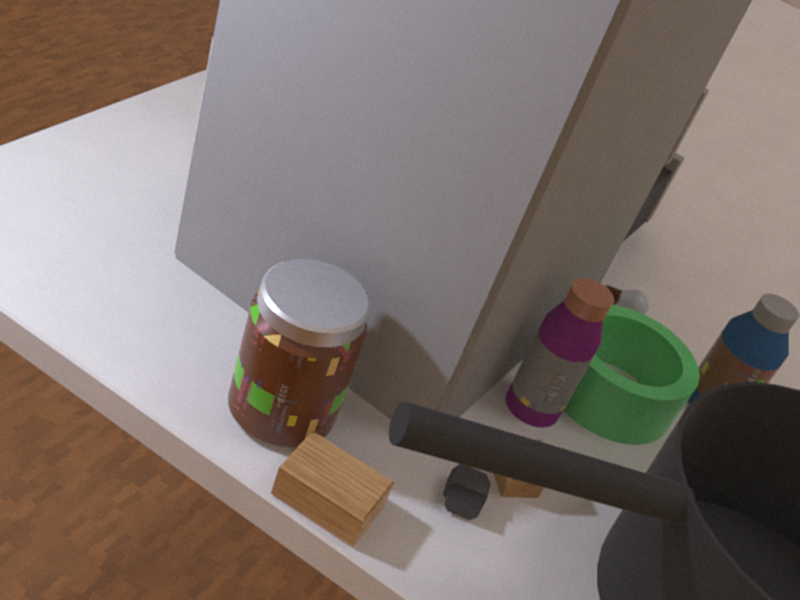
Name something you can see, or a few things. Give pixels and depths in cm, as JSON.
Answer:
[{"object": "jar", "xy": [298, 351], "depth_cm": 55.2}, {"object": "bulb", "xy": [630, 299], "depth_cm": 82.0}]

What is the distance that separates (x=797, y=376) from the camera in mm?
838

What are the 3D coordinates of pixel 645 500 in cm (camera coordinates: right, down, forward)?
(12.7, 10.4, 49.8)

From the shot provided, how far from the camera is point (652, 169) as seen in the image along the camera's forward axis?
73.6 cm

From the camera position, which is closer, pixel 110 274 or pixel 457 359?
pixel 457 359

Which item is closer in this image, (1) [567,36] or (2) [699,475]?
(1) [567,36]

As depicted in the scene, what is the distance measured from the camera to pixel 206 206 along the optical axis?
0.676m

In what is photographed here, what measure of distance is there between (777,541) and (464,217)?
330 millimetres

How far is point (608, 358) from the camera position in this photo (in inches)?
30.30

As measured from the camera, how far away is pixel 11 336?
635 millimetres

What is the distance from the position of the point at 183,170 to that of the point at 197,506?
0.731 meters

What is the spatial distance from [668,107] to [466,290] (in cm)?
20.8

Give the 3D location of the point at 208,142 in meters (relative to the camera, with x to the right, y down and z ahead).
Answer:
(-0.130, -0.107, 0.650)

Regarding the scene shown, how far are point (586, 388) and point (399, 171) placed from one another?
0.753 feet

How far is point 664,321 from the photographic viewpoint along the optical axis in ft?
2.769

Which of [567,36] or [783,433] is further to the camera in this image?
[783,433]

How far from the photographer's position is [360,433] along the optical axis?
635 millimetres

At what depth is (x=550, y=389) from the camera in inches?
26.24
